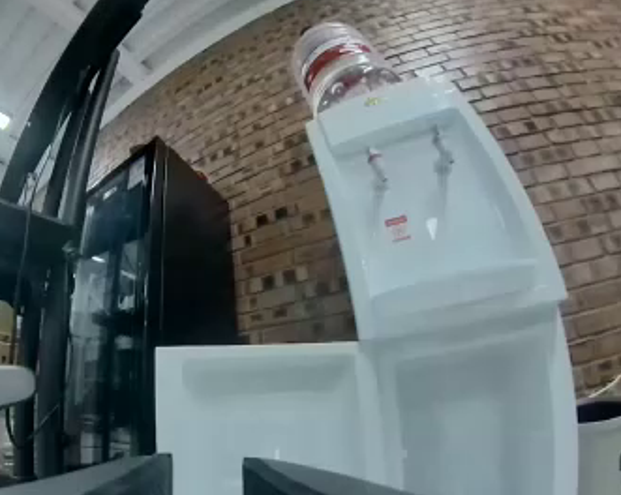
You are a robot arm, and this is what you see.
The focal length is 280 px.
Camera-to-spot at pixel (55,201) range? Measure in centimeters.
53.7
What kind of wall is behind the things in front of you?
A brick wall
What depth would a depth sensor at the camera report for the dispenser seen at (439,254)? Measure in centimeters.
44.5
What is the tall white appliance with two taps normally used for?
Dispensing drinking water
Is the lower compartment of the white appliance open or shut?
Open
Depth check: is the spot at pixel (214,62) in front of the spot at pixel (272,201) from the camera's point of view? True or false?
False
